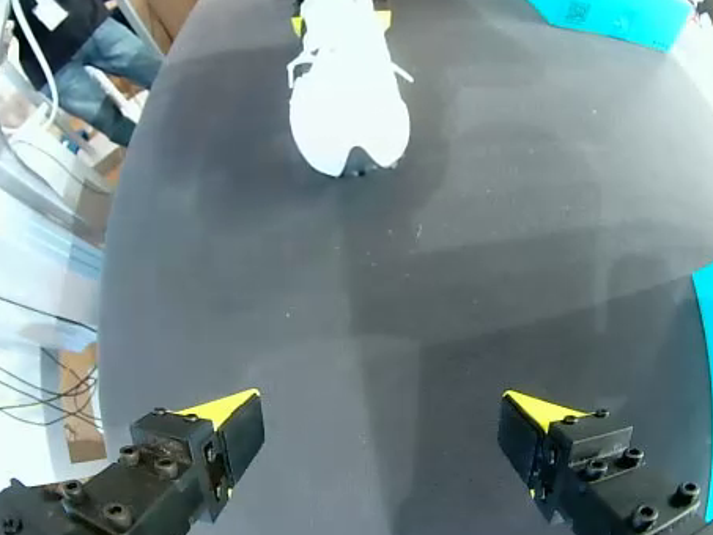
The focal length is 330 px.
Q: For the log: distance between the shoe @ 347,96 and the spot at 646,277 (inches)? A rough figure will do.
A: 12 in
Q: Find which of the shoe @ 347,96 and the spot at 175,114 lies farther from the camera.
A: the spot at 175,114
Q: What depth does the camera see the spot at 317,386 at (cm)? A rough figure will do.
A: 24 cm
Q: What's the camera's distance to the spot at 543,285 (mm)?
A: 238 mm
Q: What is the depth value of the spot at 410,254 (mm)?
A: 263 mm
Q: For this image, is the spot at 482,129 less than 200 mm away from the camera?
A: no
